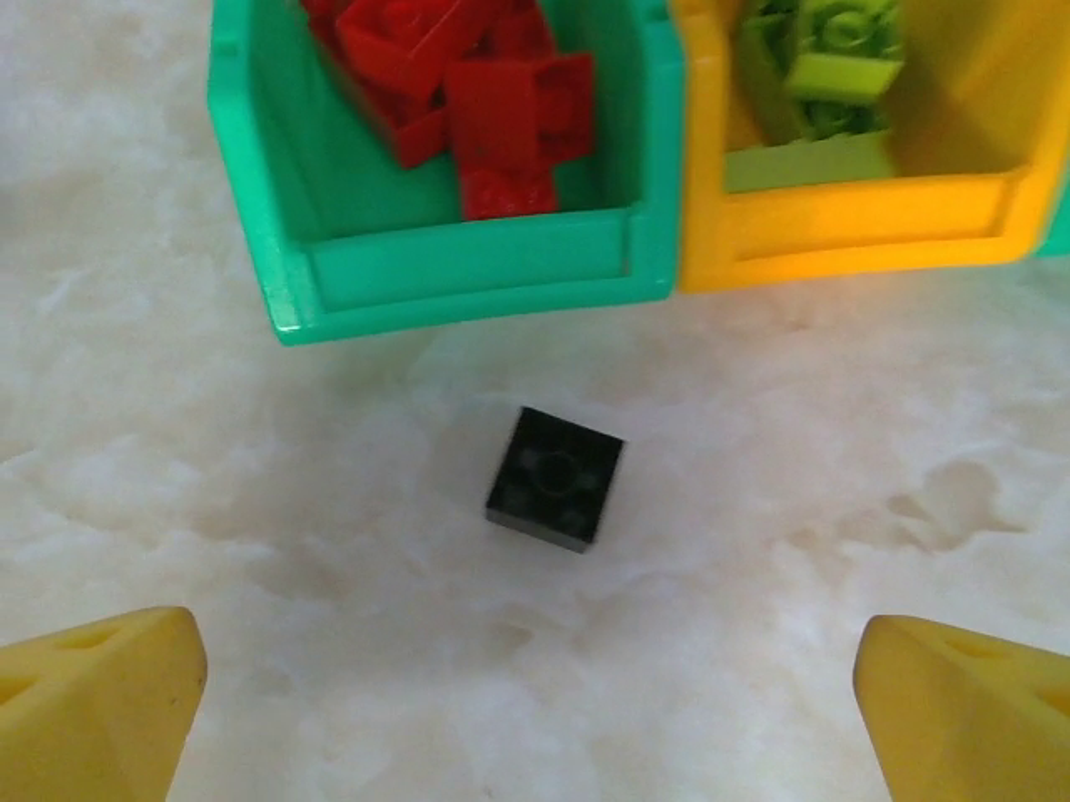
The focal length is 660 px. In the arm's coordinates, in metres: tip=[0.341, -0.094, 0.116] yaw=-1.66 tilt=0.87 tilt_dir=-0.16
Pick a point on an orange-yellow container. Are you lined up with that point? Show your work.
Orange-yellow container: at (978, 99)
Where the gripper would land, going straight down: (496, 670)
Offset right in the image ~ 0.152 m
Offset up in the image ~ 0.173 m
Image right, in the arm's axes = (cos(yaw), sin(yaw)) = (cos(-1.66), sin(-1.66)) = (-0.089, -0.996)
Image up, in the arm's axes = (-sin(yaw), cos(yaw)) = (0.996, -0.089)
Move = offset right * image right + offset up * image up = 0.152 * (-0.089, -0.996) + 0.173 * (0.996, -0.089) = (0.159, -0.167) m
Target = tip + move = (0.341, -0.094) + (0.159, -0.167) = (0.500, -0.261) m
Length of the move = sqrt(0.159**2 + (-0.167)**2) = 0.231 m
Lined up (within 0.02 m)? 0.231 >= 0.02, so no
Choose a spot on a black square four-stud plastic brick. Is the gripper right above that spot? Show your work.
Black square four-stud plastic brick: at (559, 466)
Where the gripper would land, going straight down: (496, 670)
Offset right in the image ~ 0.015 m
Offset up in the image ~ 0.054 m
Image right, in the arm's axes = (cos(yaw), sin(yaw)) = (cos(-1.66), sin(-1.66)) = (-0.089, -0.996)
Image up, in the arm's axes = (-sin(yaw), cos(yaw)) = (0.996, -0.089)
Move = offset right * image right + offset up * image up = 0.015 * (-0.089, -0.996) + 0.054 * (0.996, -0.089) = (0.052, -0.020) m
Target = tip + move = (0.341, -0.094) + (0.052, -0.020) = (0.393, -0.114) m
Length of the move = sqrt(0.052**2 + (-0.020)**2) = 0.056 m
Lined up (within 0.02 m)? 0.056 >= 0.02, so no
